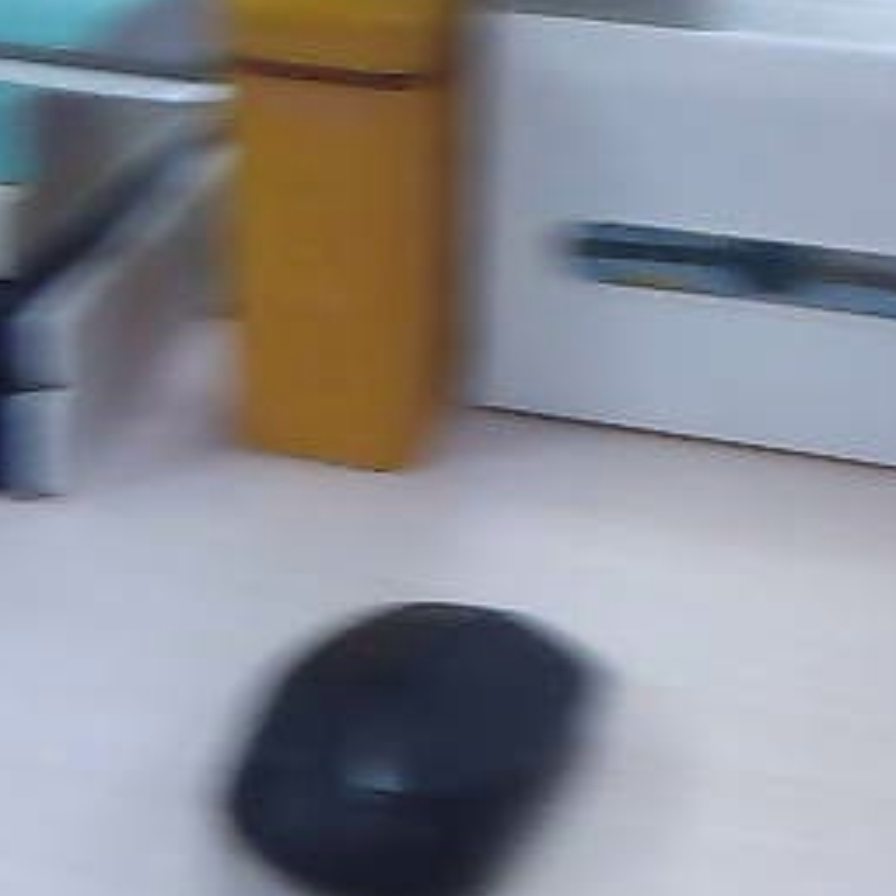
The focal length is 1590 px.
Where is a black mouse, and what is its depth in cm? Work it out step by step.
Pixel: (411, 743)
Edge pixels: (287, 675), (527, 819)
Apparent size = √((527 - 287)² + (819 - 675)²) = 280 px
Real size ≈ 5.7 cm
Distance from the camera = focal length × real size / apparent size = 1590 × 5.7 / 280 = 32.4 cm
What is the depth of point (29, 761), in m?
0.345
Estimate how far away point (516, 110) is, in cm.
43.8
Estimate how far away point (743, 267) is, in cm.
44.8
